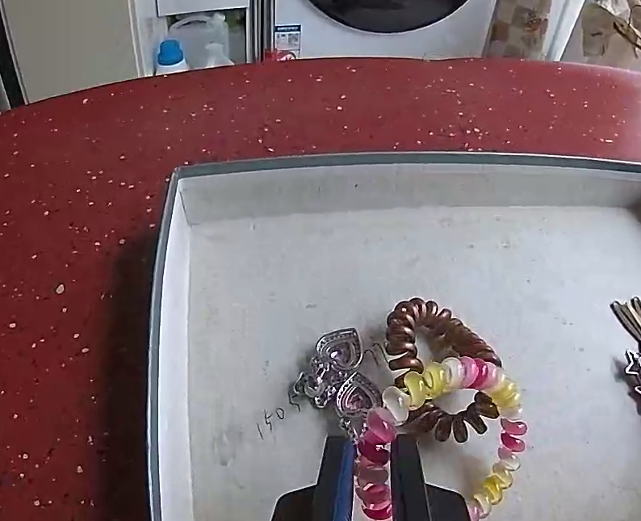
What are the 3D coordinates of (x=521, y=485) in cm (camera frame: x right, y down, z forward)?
(7.2, 8.0, 15.6)

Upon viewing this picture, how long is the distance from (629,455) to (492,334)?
79mm

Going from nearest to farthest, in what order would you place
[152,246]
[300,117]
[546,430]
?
[546,430]
[152,246]
[300,117]

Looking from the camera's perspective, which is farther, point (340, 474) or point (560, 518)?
point (560, 518)

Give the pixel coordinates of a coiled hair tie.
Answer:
(433, 336)

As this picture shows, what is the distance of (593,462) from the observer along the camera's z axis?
6.33 inches

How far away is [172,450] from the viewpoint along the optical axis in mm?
148

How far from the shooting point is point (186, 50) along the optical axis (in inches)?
43.44

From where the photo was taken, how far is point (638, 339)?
0.20m

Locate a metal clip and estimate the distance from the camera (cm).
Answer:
(336,372), 17.9 cm

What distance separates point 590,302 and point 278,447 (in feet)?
0.53

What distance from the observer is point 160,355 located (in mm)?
159

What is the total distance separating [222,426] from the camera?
6.74 inches

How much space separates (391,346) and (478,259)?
78mm

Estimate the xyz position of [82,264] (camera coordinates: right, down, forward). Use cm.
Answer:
(-11.7, -0.1, 22.6)

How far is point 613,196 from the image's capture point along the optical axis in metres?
0.26

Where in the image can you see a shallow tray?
[174, 271]

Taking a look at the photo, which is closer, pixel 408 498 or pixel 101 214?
pixel 408 498

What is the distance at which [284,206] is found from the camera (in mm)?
238

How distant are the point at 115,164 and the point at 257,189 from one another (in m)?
0.11
